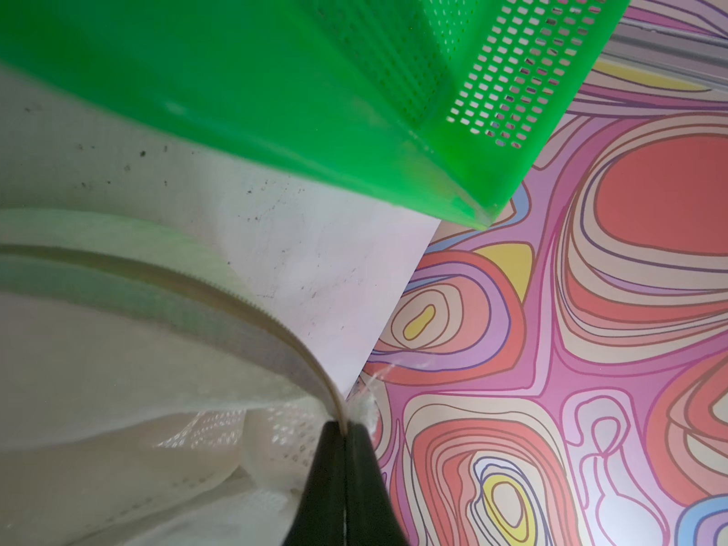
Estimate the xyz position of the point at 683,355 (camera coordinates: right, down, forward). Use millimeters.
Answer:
(461, 111, 474)

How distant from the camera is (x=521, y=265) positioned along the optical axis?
560 mm

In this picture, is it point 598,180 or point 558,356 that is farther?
point 558,356

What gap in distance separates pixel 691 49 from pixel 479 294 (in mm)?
416

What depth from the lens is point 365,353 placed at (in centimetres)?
59.3

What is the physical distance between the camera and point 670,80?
0.45 m

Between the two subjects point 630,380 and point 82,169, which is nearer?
point 82,169

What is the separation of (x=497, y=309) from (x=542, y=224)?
0.520 feet

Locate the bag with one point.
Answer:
(95, 378)

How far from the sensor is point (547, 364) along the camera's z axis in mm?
553

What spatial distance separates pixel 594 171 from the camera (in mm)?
503

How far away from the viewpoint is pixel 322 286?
29.4cm

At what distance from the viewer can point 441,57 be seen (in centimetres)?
24.6

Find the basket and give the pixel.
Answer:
(285, 95)

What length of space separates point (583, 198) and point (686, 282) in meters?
0.17

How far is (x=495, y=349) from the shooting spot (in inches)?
23.29

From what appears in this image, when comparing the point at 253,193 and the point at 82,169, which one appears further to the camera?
the point at 253,193

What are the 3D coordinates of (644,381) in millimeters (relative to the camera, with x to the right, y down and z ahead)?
(426, 154, 496)

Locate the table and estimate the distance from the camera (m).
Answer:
(307, 236), 0.230 m

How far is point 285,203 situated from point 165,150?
80 mm
